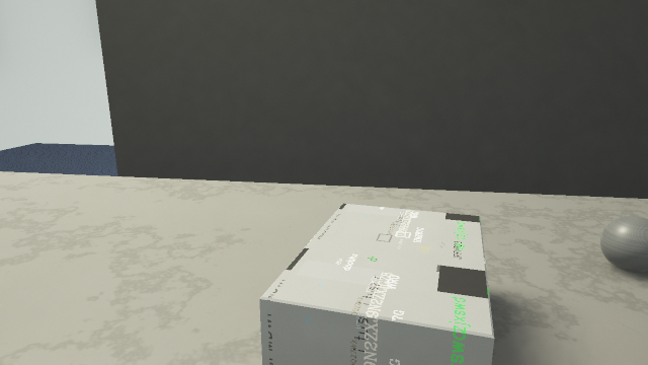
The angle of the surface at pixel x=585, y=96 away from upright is 0°.
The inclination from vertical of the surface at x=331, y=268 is 90°.
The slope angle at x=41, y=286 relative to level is 0°.
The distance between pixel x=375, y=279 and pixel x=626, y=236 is 212 mm.
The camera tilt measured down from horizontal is 15°.
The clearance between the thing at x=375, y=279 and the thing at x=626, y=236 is 105 mm.
